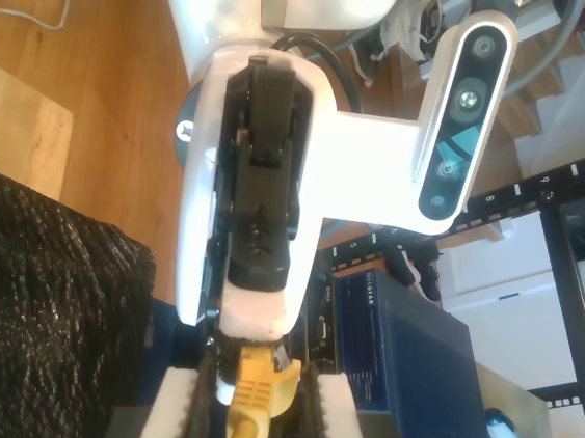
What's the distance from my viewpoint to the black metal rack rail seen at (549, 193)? 0.510 m.
